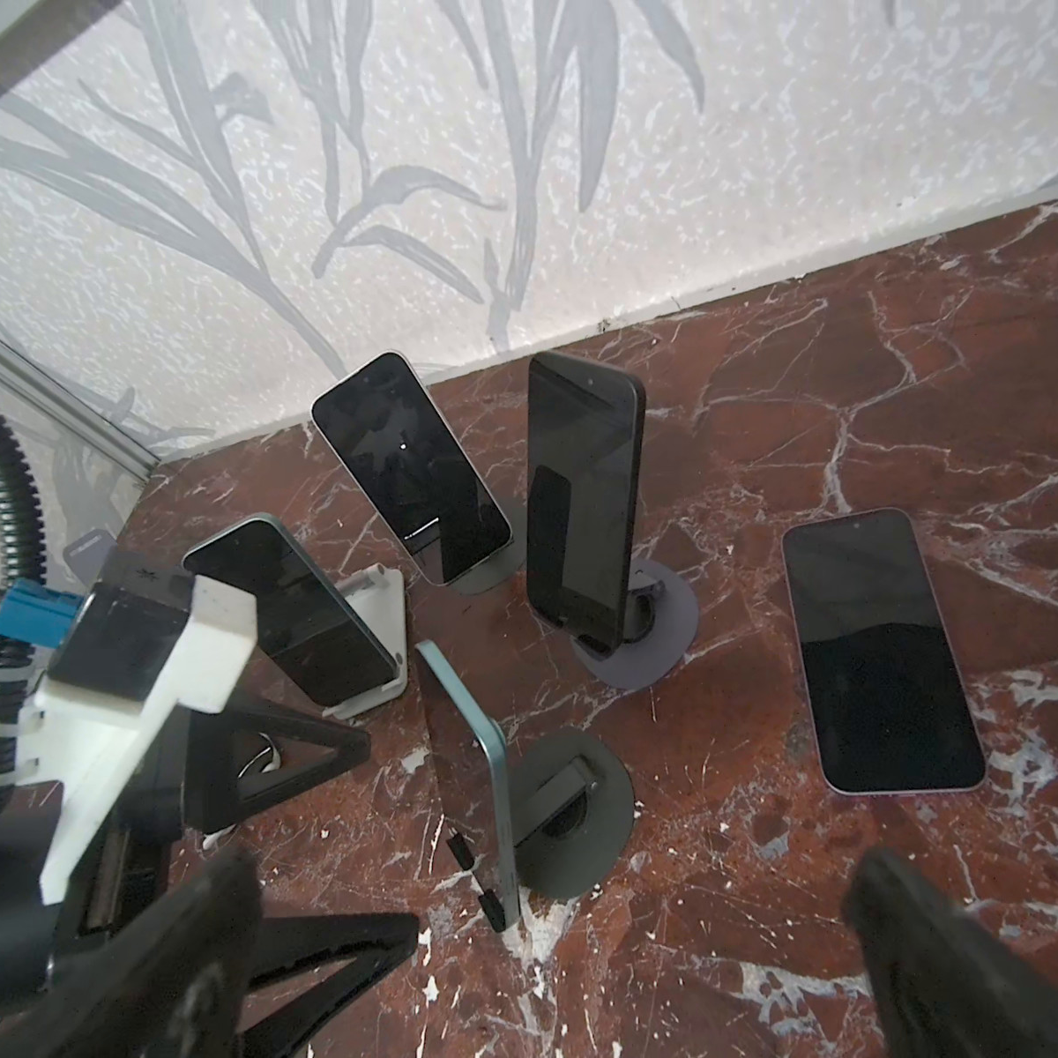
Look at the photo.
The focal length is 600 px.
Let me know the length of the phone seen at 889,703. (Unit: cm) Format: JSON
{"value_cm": 14.3}
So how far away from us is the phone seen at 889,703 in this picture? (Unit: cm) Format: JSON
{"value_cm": 30.1}
